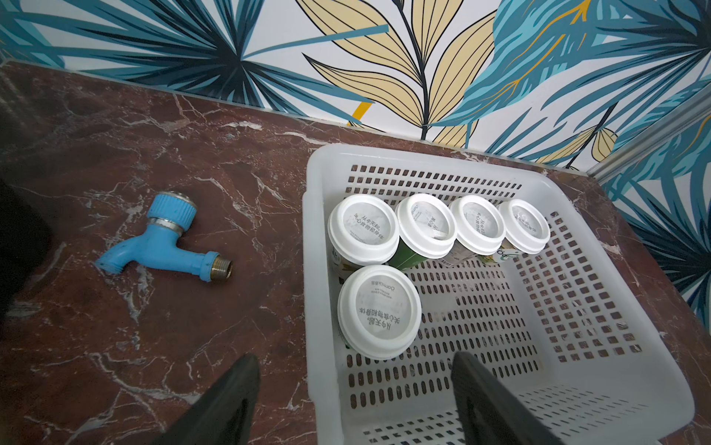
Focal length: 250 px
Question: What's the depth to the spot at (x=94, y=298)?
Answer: 22.0 centimetres, roughly.

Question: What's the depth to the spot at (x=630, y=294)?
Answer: 27.3 centimetres, roughly.

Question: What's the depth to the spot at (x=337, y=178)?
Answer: 26.9 centimetres, roughly.

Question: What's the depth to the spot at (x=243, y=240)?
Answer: 28.7 centimetres, roughly.

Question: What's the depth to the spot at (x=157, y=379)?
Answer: 20.6 centimetres, roughly.

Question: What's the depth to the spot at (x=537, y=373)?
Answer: 30.4 centimetres, roughly.

